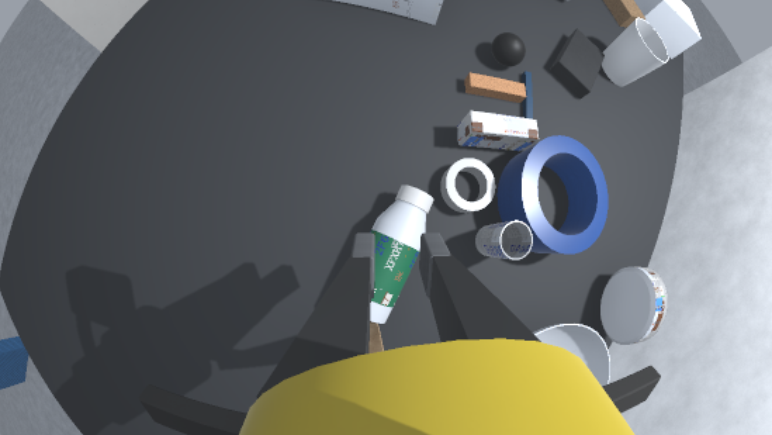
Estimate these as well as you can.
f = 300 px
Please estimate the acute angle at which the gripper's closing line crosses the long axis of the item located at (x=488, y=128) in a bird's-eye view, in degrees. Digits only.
2

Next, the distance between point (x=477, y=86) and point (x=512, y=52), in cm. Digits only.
6

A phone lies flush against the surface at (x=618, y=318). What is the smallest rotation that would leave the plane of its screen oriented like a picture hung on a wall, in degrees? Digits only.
0

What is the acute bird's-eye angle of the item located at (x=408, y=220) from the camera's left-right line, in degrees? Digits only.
65

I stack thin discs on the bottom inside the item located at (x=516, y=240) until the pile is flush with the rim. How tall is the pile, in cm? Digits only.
5

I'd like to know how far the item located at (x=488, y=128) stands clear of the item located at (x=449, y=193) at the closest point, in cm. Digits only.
2

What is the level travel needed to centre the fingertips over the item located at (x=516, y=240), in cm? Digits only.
10

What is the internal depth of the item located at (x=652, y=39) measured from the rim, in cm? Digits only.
9

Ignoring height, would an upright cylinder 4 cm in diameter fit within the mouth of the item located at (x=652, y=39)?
yes

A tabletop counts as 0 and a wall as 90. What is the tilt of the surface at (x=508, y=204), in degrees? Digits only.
90

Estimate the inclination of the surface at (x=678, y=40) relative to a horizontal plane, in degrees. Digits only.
90

